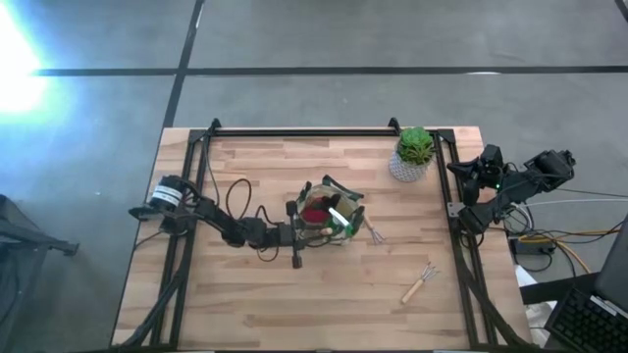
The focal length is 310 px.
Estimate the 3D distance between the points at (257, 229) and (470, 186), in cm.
52.8
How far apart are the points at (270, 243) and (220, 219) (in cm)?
15.9
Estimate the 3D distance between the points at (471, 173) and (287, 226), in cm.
48.8
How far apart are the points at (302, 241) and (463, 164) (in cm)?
47.5
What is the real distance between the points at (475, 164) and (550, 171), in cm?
16.0
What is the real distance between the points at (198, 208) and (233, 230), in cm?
14.6
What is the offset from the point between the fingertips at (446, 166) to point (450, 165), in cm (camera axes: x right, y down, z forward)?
0.6, -0.2, -1.2
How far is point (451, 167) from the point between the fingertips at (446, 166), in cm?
2.0
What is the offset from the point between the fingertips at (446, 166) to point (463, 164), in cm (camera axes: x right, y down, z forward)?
3.3, -0.4, -2.7
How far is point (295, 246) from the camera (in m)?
0.851
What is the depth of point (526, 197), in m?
0.660
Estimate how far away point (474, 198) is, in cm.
75.2
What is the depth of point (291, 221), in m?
0.880
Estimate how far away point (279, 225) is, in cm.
81.2
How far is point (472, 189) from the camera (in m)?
0.739
